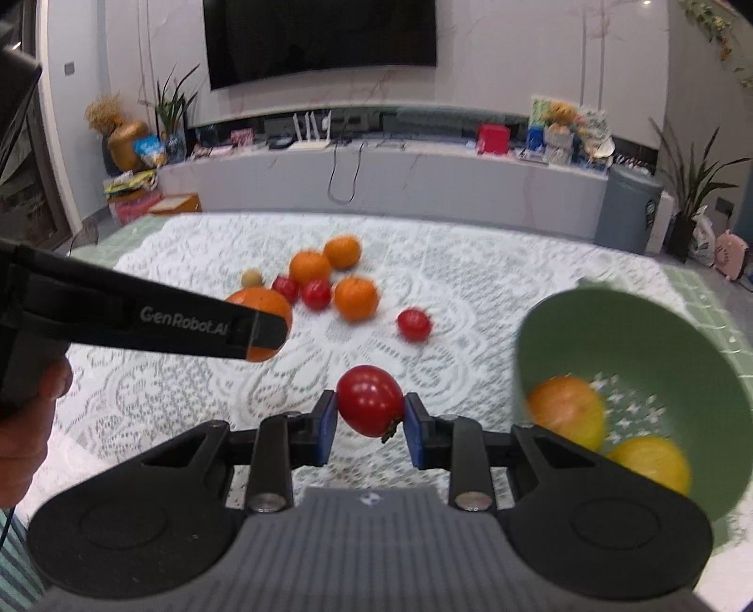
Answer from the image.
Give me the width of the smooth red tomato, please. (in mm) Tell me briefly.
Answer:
Around 28 mm across.
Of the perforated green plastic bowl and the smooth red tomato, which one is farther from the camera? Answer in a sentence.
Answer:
The perforated green plastic bowl is more distant.
